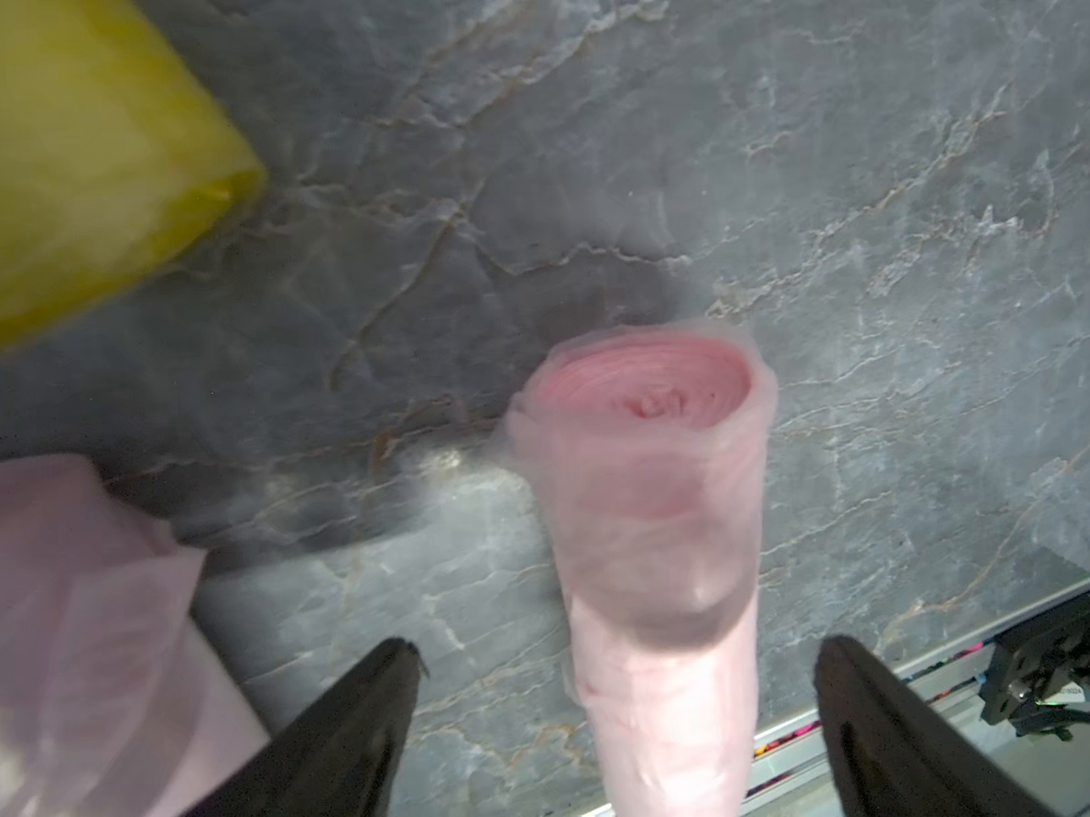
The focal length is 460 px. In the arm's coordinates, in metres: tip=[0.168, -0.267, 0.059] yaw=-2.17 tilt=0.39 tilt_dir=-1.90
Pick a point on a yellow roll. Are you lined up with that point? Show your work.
Yellow roll: pixel (101, 160)
Where the gripper would land: (600, 643)
Gap right in the picture ≈ -0.057 m
Gap up in the picture ≈ 0.087 m
Picture right, in the arm's axes = (cos(yaw), sin(yaw)) = (cos(-2.17), sin(-2.17)) = (-0.564, -0.826)
Picture up, in the arm's axes = (-sin(yaw), cos(yaw)) = (0.826, -0.564)
Move = gap right * picture right + gap up * picture up = -0.057 * (-0.564, -0.826) + 0.087 * (0.826, -0.564) = (0.104, -0.002) m
Target = tip + move = (0.168, -0.267) + (0.104, -0.002) = (0.272, -0.269) m
Length of the move = sqrt(0.104^2 + (-0.002)^2) = 0.104 m
Lined up (within 0.02 m)? 0.104 >= 0.02, so no
